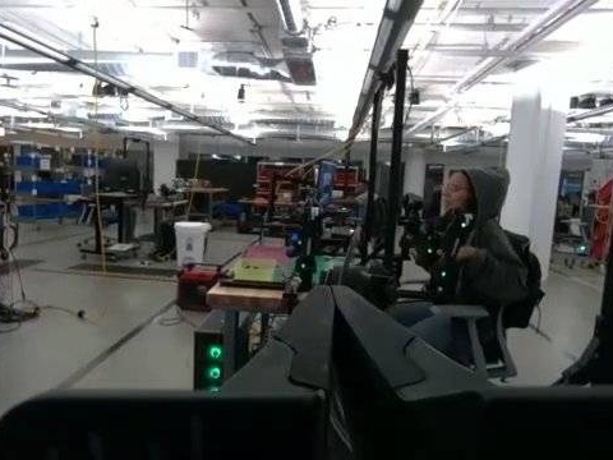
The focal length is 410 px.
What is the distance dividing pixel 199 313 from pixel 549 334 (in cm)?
317.8

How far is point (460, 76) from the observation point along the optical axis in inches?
199.64

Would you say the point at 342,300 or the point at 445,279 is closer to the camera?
the point at 342,300

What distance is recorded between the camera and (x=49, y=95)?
544.9 cm

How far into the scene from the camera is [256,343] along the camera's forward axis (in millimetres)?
2700

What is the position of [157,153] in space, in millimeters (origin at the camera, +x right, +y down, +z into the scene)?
(-2120, -1079, 5823)

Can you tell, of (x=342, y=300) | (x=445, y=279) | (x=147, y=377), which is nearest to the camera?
(x=342, y=300)

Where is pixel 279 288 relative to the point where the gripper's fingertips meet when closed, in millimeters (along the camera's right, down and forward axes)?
(-133, 243, 1763)

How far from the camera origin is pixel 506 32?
163.23 inches

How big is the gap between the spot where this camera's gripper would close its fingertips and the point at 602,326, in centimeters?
68.7

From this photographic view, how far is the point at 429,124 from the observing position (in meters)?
5.406

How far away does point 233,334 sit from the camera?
6.490 ft

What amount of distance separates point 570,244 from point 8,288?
272.19 inches

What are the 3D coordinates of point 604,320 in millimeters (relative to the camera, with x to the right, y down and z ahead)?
(446, 135, 625)

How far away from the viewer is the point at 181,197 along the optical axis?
19.006ft

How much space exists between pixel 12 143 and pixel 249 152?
10.147 feet

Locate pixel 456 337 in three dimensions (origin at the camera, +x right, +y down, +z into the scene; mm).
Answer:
(676, 488, 1880)

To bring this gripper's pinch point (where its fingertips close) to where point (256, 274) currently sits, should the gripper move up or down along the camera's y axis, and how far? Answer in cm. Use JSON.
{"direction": "down", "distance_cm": 19.2}

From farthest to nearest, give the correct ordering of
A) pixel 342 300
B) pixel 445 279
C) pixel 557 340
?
pixel 557 340, pixel 445 279, pixel 342 300

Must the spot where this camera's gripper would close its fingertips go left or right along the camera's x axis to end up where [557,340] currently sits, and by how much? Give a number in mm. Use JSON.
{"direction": "right", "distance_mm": 2103}

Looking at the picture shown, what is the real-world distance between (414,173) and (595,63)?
2.243 metres

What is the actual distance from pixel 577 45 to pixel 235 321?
471.1 centimetres

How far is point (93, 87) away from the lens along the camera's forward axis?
17.439ft

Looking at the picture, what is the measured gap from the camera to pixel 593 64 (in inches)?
178.56

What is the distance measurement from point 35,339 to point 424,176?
4.722 meters

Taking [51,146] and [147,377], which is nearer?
[147,377]

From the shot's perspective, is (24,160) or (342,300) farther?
(24,160)
